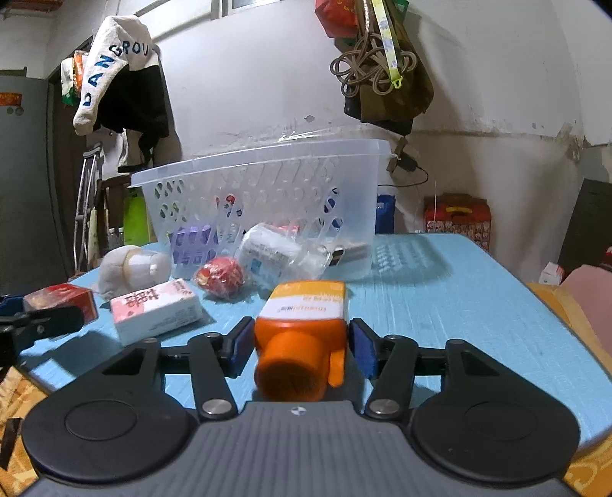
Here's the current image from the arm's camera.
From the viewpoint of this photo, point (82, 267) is 133.5 cm away.
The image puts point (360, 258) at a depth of 26.7 cm.
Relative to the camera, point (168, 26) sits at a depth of 99.8 cm.
